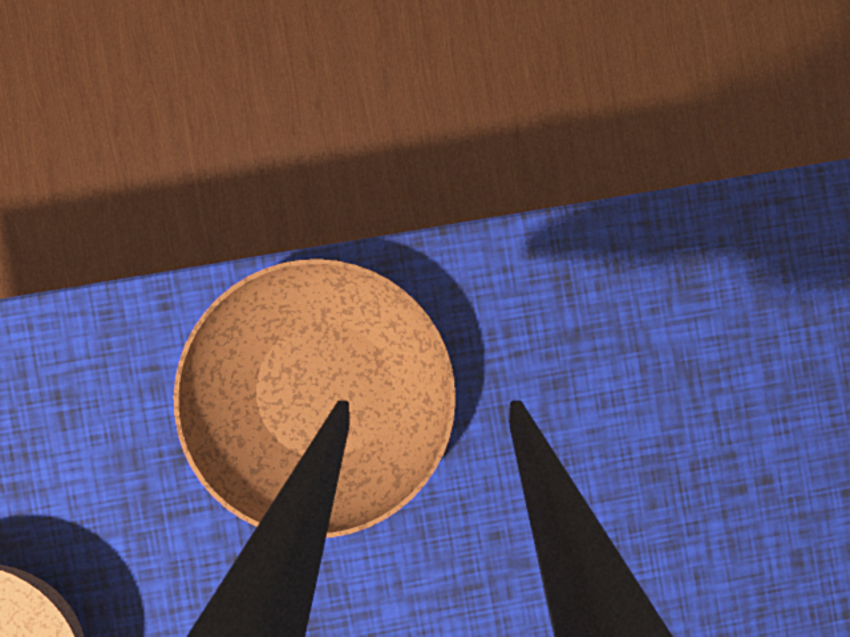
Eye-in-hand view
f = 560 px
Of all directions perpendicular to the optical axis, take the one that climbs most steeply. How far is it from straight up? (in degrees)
87 degrees
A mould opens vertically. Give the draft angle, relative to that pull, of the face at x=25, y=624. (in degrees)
90 degrees
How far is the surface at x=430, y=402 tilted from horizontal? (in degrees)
47 degrees
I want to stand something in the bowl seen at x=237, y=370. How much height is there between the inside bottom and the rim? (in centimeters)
3 cm
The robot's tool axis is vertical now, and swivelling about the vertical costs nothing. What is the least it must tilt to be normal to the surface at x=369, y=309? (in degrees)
40 degrees
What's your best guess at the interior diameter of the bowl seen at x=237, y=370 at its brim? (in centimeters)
13 cm
